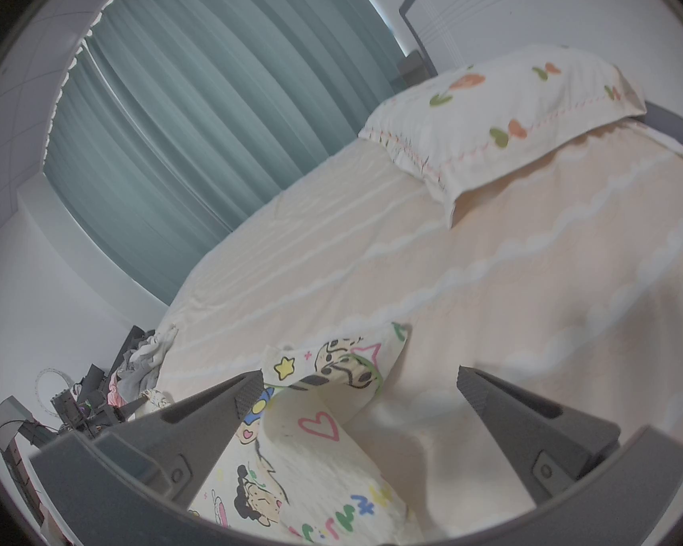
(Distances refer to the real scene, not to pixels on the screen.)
Prompt: dist the spot at pixel (192, 231) to the spot at pixel (301, 169)?
Response: 104.6 centimeters or so.

Prompt: The spot at pixel (188, 166) is how far from the camera?
Response: It's 115.2 centimeters away.

Prompt: How much distance lies between the spot at pixel (188, 166) and the spot at pixel (392, 160), point to point?
Response: Just about 150.9 centimeters.

Prompt: Which is further into the scene, the spot at pixel (175, 332) or the spot at pixel (334, 323)?
Response: The farther one is the spot at pixel (175, 332).

Prompt: If I'm looking through this camera, how far away is the spot at pixel (392, 160)?
Response: Somewhere near 35.5 centimeters.

Prompt: Which sits further from the lens, the spot at pixel (192, 231) or the spot at pixel (301, 169)?
Response: Looks like the spot at pixel (192, 231).

Prompt: What's the range from the camera to the spot at pixel (368, 285)?
Response: The depth is 19.3 centimeters.

